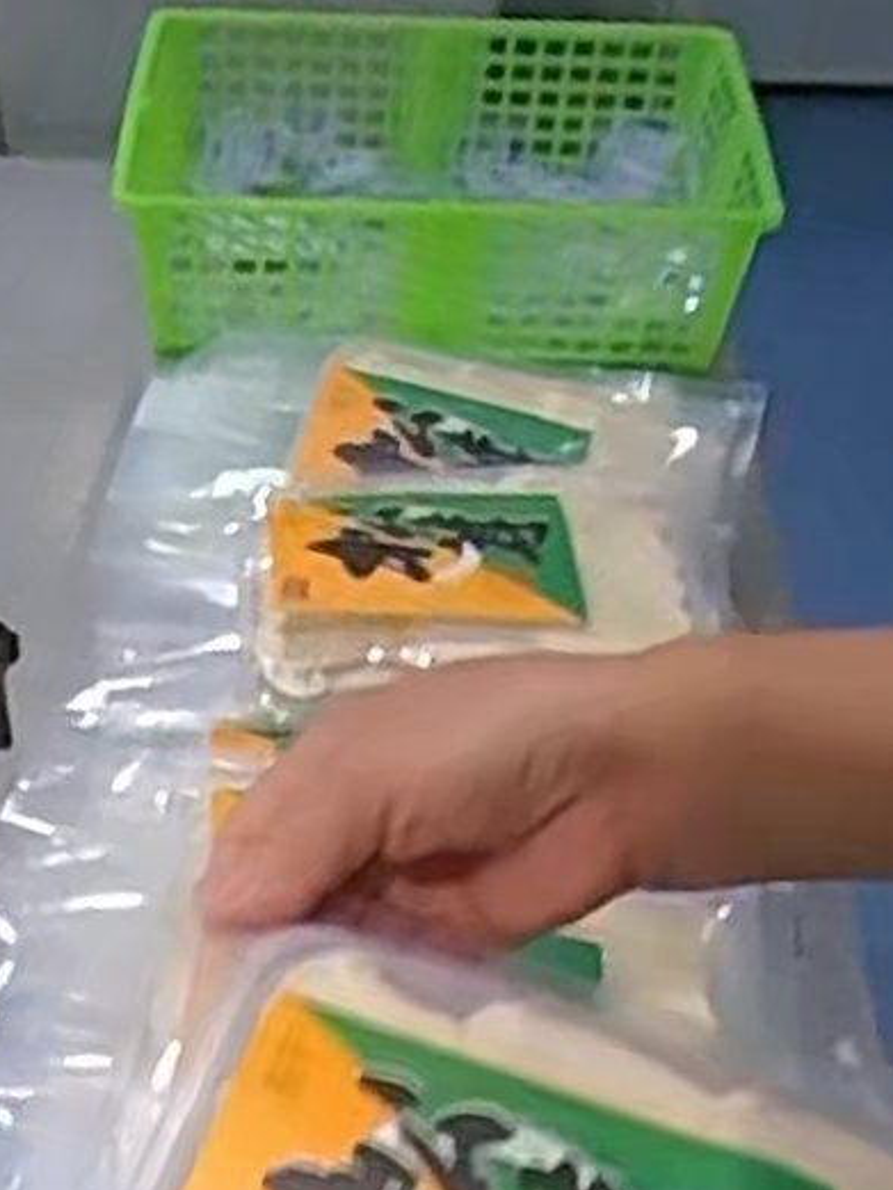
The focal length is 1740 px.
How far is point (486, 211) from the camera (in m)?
0.941
